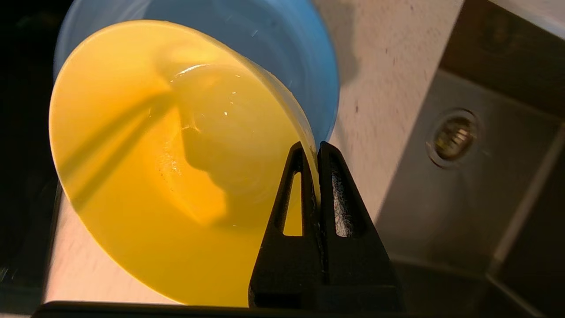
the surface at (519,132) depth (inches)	22.3
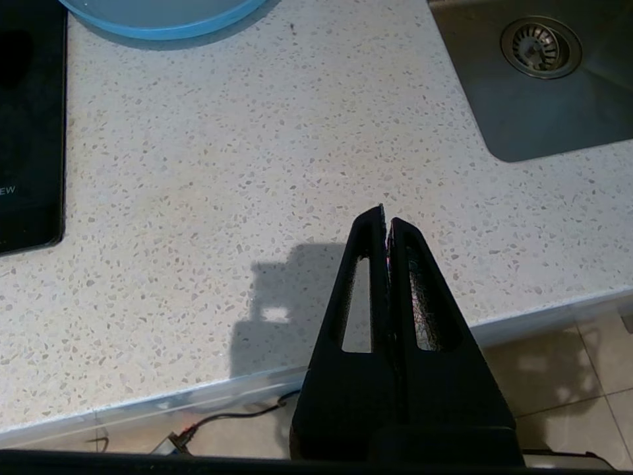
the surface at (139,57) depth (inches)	13.1
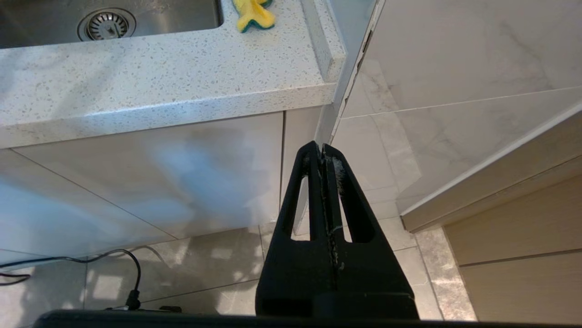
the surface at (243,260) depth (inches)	37.4
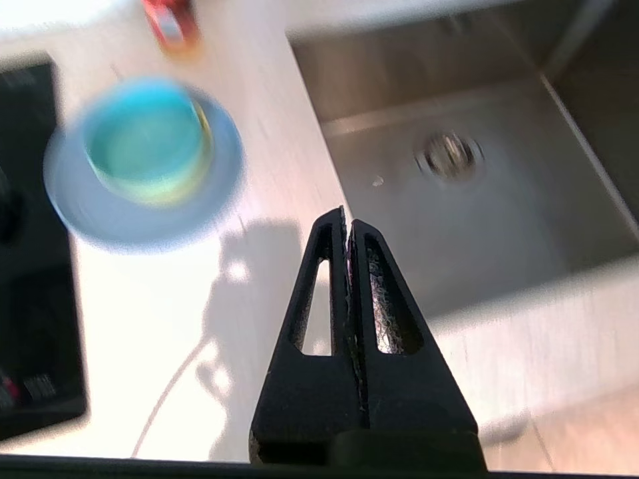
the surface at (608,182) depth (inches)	28.5
